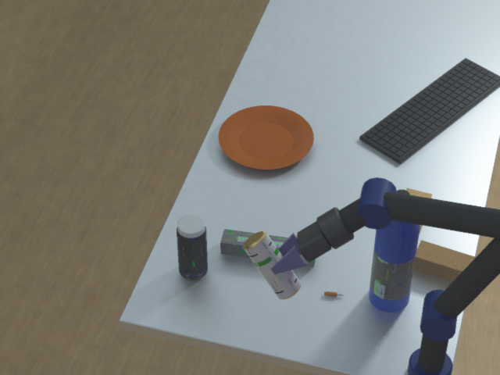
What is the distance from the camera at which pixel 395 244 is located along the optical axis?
7.760 feet

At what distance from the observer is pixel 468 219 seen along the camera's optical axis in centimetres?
209.8

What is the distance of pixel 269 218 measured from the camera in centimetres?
271.3

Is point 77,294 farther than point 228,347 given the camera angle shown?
Yes

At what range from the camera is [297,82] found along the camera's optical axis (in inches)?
120.66

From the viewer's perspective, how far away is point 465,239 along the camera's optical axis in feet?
8.750

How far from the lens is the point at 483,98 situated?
301.3 cm

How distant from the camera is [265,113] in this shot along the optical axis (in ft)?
9.700

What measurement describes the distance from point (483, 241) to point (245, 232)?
151.2 cm

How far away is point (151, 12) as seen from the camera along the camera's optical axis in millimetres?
4824

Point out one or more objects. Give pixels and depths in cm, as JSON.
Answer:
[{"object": "plate", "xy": [266, 137], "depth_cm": 290.7}, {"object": "box", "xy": [441, 261], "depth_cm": 256.3}]

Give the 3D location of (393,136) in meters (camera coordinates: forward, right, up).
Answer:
(2.890, 0.352, 0.126)

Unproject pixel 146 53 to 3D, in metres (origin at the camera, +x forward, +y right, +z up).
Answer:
(4.632, -0.407, 0.527)

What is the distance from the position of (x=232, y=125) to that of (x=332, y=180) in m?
0.301

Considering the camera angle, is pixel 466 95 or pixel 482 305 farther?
pixel 482 305

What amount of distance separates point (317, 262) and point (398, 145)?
423 millimetres

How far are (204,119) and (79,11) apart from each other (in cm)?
85.5
